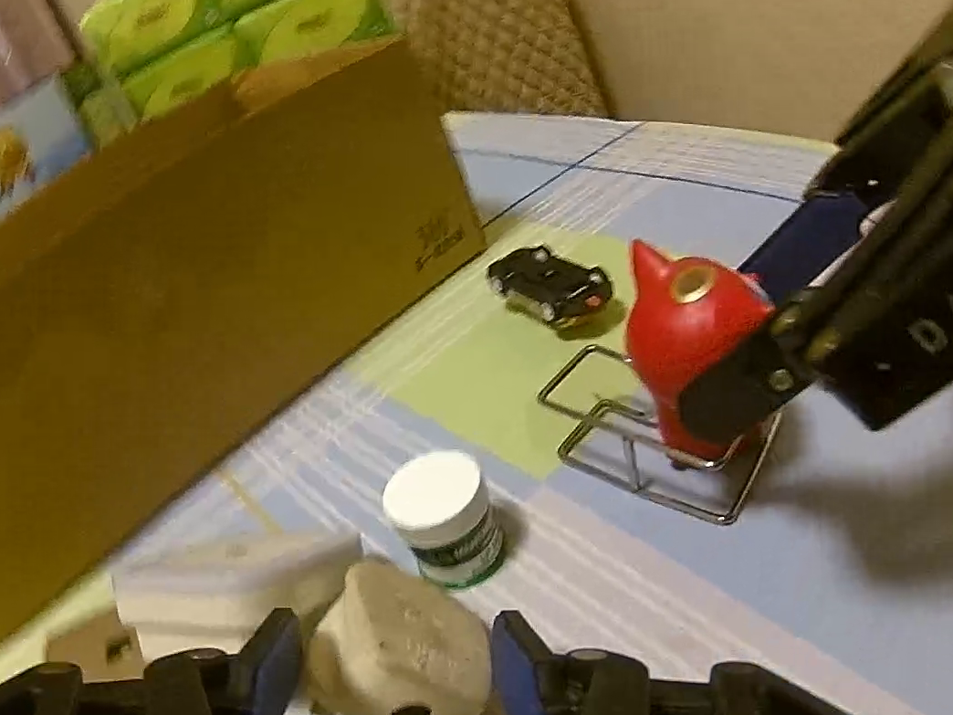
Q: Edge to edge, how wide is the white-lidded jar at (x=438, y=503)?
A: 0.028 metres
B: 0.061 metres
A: A: 0.028 metres
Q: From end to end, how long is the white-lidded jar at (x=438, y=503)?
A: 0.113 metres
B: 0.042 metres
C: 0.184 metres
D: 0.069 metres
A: B: 0.042 metres
